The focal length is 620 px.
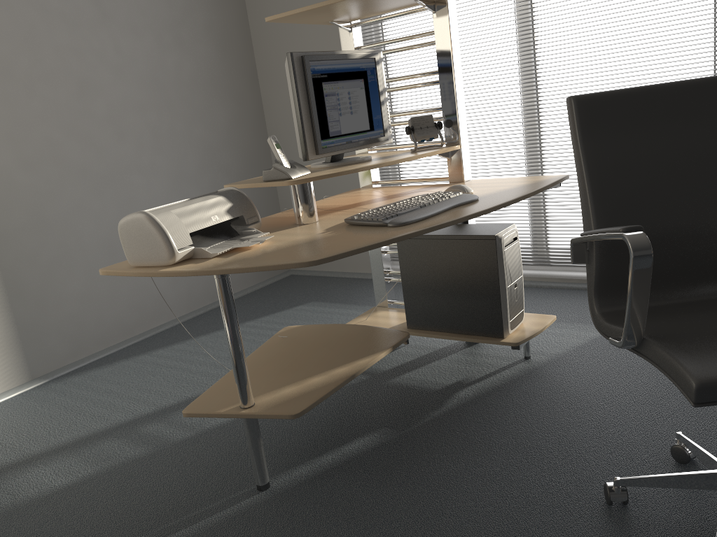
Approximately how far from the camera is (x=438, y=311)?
8.51 ft

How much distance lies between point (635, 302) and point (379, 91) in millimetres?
1541

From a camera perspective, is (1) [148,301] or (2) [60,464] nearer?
(2) [60,464]

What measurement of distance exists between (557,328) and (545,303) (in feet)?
1.19

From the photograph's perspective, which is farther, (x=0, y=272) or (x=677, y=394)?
(x=0, y=272)

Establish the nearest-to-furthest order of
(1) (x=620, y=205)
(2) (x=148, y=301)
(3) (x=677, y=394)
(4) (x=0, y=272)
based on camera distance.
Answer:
(1) (x=620, y=205) → (3) (x=677, y=394) → (4) (x=0, y=272) → (2) (x=148, y=301)

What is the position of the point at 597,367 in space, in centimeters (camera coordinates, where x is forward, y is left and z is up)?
(241, -93, -38)

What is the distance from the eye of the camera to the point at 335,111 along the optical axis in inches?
90.9

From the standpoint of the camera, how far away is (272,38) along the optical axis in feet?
13.3

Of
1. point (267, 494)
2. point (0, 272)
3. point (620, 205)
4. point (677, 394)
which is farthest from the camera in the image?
point (0, 272)

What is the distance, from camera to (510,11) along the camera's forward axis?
333 cm

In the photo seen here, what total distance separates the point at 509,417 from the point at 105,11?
288 centimetres

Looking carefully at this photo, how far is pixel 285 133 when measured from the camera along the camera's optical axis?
4.22m

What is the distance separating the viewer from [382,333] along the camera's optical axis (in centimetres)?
229

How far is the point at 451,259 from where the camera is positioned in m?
2.49

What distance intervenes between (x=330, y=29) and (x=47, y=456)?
2.80 metres

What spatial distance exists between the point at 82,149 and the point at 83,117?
162 mm

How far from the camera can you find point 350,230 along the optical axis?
1.91 meters

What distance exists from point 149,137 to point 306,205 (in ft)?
5.99

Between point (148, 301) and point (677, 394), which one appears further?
point (148, 301)

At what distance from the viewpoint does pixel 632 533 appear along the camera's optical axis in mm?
1517

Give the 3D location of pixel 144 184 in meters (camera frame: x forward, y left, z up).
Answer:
(3.52, 1.21, 0.48)

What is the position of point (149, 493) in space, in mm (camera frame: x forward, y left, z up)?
(1978, 666, -717)
